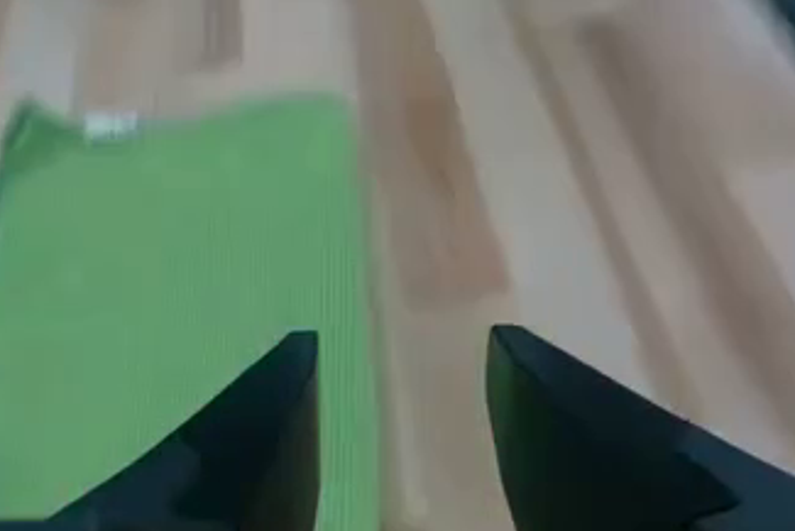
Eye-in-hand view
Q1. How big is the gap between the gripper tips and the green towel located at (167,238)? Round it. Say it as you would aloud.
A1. Twenty-three centimetres.

